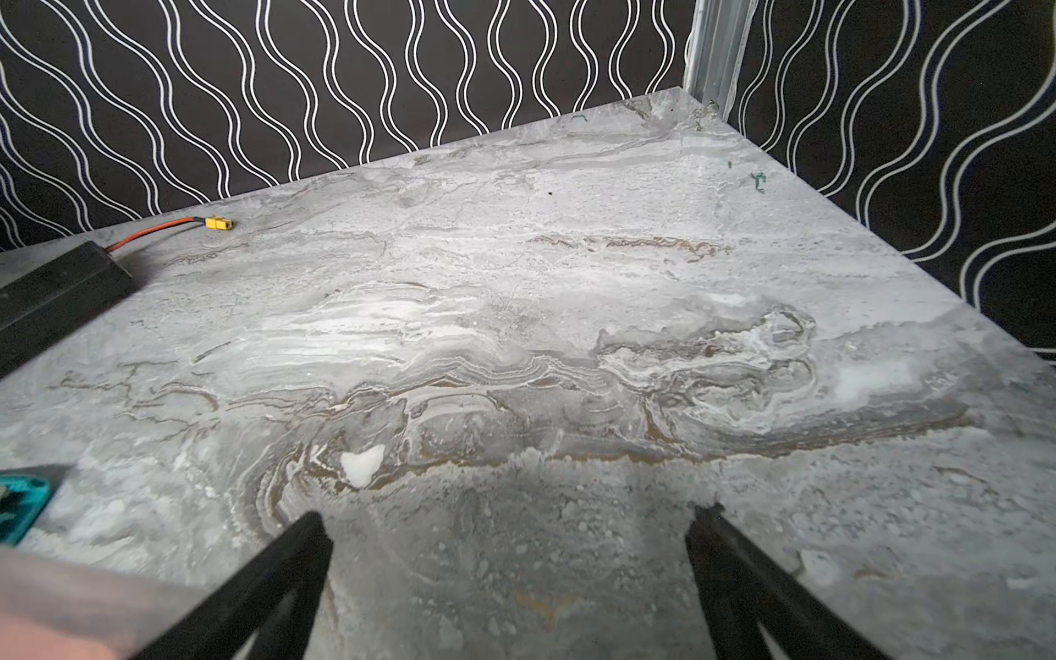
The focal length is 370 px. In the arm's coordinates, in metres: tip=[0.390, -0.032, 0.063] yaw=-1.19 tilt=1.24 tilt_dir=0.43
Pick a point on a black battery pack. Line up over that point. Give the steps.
Black battery pack: pixel (78, 296)
Where the gripper would land: (535, 583)
Offset right in the image ≈ -0.326 m
Offset up in the image ≈ 0.167 m
Image right, in the arm's axes = (cos(yaw), sin(yaw)) = (cos(-1.19), sin(-1.19)) = (0.372, -0.928)
Image up, in the arm's axes = (-sin(yaw), cos(yaw)) = (0.928, 0.372)
Move = offset right × image right + offset up × image up = -0.326 × (0.372, -0.928) + 0.167 × (0.928, 0.372) = (0.034, 0.365) m
New position = tip + move = (0.390, -0.032) + (0.034, 0.365) = (0.424, 0.333) m
Length of the move = √(0.034² + 0.365²) = 0.367 m
Lined up before moving (within 0.02 m)? 0.367 ≥ 0.02, so no
